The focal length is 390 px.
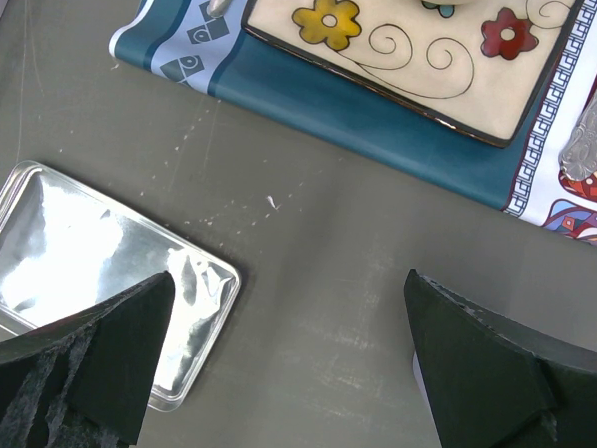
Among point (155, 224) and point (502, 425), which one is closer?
point (502, 425)

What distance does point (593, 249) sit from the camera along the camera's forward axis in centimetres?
28.7

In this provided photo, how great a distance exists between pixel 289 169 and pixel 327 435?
201 mm

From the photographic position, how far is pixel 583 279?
0.287 metres

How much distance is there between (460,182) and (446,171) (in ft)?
0.042

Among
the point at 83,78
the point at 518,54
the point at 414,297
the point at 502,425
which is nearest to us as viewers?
the point at 502,425

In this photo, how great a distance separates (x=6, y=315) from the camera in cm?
29.6

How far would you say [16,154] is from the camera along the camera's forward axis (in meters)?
0.303

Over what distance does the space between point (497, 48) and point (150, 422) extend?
0.377 meters

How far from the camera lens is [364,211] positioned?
0.294 m

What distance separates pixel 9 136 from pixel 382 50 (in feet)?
0.961

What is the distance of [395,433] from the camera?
0.288 metres

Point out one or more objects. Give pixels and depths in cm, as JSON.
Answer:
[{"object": "cream plate", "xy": [419, 55], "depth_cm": 28.3}, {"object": "shiny metal lid", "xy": [90, 245], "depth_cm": 29.6}, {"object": "silver cutlery handle", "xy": [589, 125], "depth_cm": 28.6}, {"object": "desk", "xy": [329, 286], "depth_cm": 29.3}, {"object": "blue patterned placemat", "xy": [359, 105], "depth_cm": 28.9}]

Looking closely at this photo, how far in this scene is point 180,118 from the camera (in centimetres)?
30.0

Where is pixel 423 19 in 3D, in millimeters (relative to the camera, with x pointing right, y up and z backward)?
(91, 149, -285)

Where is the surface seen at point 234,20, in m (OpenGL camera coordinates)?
(-0.049, 0.156, -0.300)

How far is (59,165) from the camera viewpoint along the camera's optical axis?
0.301m

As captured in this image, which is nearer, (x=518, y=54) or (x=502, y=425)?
(x=502, y=425)
